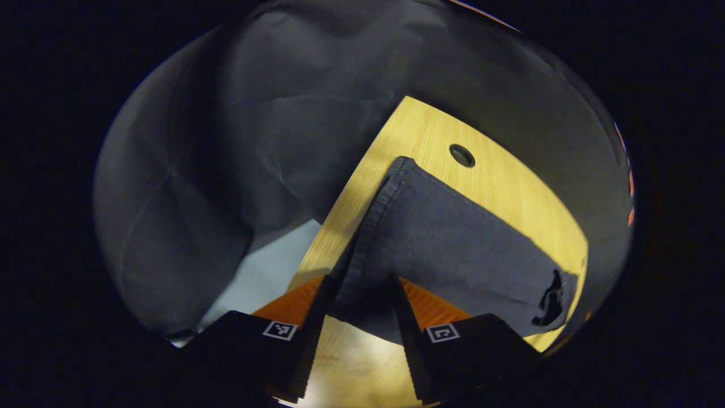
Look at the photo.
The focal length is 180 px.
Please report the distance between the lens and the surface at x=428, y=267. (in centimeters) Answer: 14.0
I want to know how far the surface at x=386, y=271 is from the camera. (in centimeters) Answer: 13.5
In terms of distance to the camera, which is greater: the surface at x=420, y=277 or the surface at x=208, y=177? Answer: surface at x=208, y=177
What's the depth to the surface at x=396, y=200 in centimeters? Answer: 15.8
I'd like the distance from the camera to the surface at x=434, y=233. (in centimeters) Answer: 15.2
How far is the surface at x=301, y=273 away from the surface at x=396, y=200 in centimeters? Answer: 10.6
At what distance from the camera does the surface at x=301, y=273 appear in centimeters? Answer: 12.7
